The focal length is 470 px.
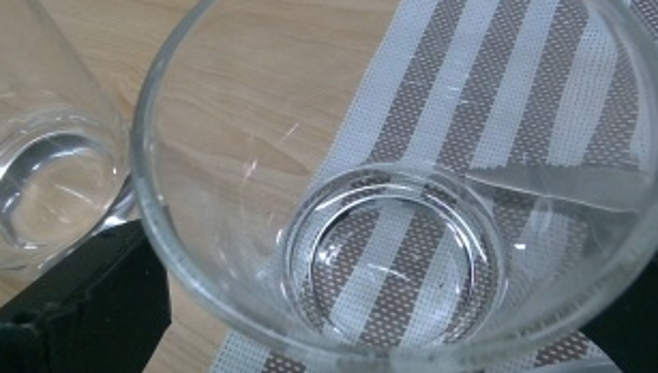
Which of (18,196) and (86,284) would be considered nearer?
(86,284)

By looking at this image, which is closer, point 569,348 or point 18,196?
point 569,348

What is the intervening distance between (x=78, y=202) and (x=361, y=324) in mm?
103

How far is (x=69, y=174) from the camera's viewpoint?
0.528 ft

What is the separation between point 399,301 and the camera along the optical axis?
0.13 meters

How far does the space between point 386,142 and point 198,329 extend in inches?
3.36

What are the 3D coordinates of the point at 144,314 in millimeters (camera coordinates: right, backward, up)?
(-31, -78, -22)

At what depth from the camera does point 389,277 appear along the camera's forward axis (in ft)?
0.45

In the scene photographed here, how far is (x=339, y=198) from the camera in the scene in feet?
0.50

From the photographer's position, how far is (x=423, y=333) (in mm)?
129

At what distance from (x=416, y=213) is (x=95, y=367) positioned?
0.335 ft

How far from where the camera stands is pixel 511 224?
0.460 ft

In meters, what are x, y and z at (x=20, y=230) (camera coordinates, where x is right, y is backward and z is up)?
(-0.103, -0.154, -0.015)

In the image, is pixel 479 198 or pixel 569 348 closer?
pixel 569 348

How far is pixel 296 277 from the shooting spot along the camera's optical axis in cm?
14.1

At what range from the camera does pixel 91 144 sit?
0.16 metres

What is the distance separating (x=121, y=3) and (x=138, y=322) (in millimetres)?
182
